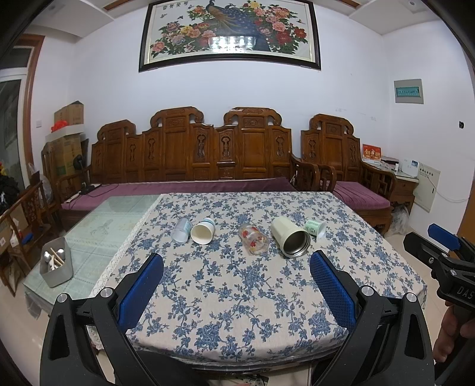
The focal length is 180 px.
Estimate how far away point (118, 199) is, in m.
0.915
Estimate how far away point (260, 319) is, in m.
0.323
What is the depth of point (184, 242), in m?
0.573
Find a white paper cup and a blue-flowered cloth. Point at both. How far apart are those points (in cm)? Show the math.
White paper cup: at (202, 233), depth ≈ 56.6 cm
Blue-flowered cloth: at (225, 308), depth ≈ 35.0 cm
Difference in the image plane ≈ 15.8 cm
Depth difference = 56.6 - 35.0 = 21.6 cm
Distance = sqrt(difference in the image plane^2 + depth difference^2) = sqrt(15.8^2 + 21.6^2) = 26.8 cm
